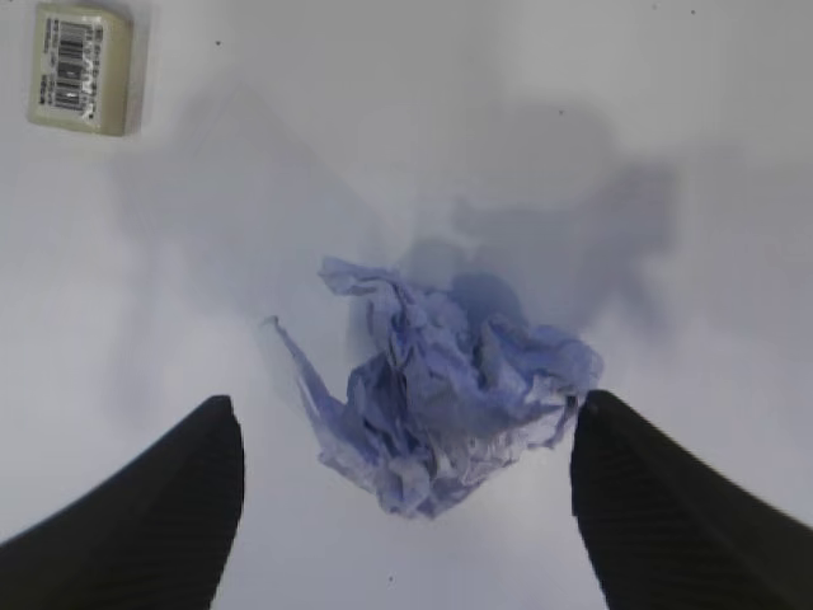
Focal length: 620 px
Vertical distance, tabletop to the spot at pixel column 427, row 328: 49 mm
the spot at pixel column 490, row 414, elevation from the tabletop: 41 mm
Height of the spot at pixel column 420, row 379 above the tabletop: 52 mm
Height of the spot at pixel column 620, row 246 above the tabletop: 0 mm
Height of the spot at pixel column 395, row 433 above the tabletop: 45 mm
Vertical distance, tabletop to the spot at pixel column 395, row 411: 43 mm
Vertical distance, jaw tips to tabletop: 60 mm
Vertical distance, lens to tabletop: 176 mm
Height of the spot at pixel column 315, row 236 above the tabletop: 0 mm
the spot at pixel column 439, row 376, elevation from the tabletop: 54 mm
